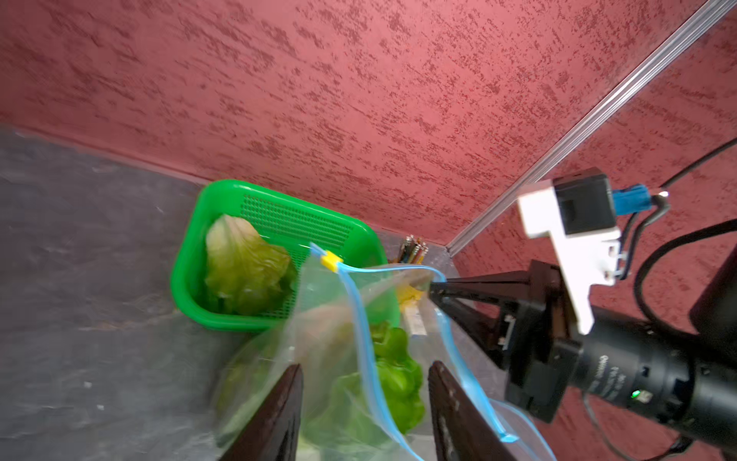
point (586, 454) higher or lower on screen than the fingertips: Lower.
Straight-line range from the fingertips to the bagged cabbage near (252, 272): 32.9 cm.
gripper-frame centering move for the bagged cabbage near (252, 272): 16.6 cm to the left, 13.7 cm down.
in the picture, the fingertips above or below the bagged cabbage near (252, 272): Below.
